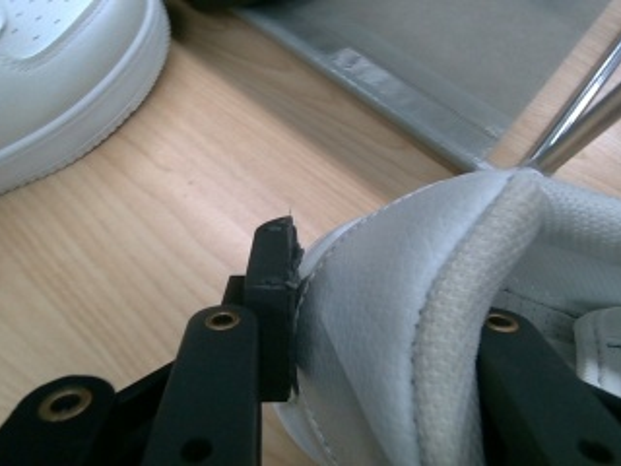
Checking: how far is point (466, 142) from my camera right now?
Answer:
23.2cm
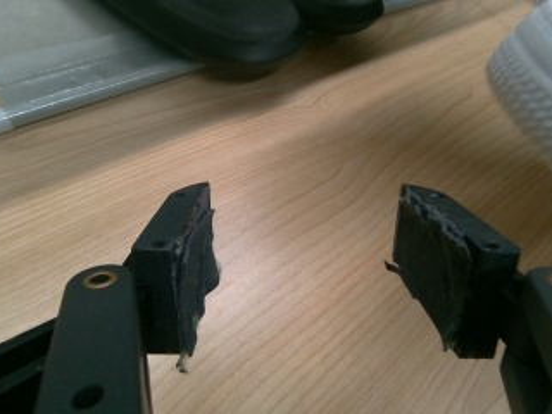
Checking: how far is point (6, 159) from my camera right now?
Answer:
17.3cm
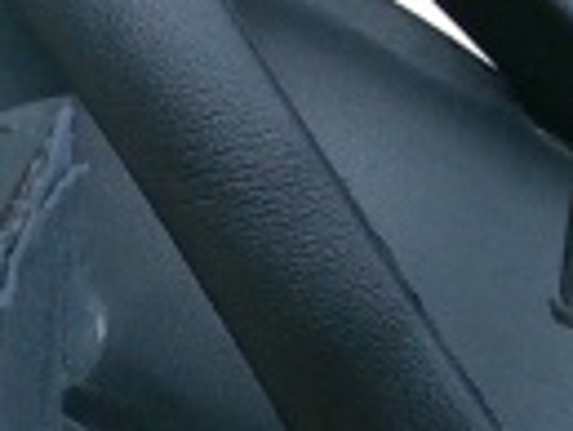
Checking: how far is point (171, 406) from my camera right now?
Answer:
14.0cm
